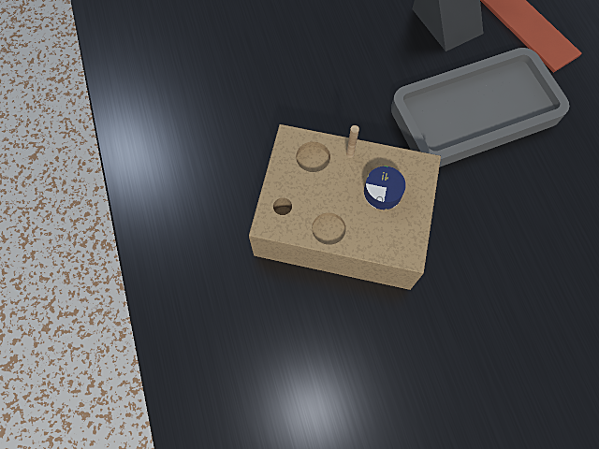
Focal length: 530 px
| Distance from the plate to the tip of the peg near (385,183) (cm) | 1.3 cm |
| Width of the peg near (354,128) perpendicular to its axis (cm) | 0.5 cm |
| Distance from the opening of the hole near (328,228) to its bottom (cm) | 0.5 cm |
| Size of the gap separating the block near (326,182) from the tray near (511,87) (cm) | 1.3 cm |
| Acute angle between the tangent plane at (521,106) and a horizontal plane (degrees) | 0 degrees |
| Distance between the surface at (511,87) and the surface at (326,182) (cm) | 19.4 cm |
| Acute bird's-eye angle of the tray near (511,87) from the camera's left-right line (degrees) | 21 degrees |
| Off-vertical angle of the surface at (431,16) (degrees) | 0 degrees |
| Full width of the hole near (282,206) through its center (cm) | 1.3 cm |
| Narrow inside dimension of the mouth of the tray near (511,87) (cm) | 5.6 cm |
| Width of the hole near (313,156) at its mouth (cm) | 2.5 cm |
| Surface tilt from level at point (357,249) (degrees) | 0 degrees |
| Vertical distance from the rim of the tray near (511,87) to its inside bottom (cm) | 0.8 cm |
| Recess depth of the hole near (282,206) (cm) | 1.6 cm |
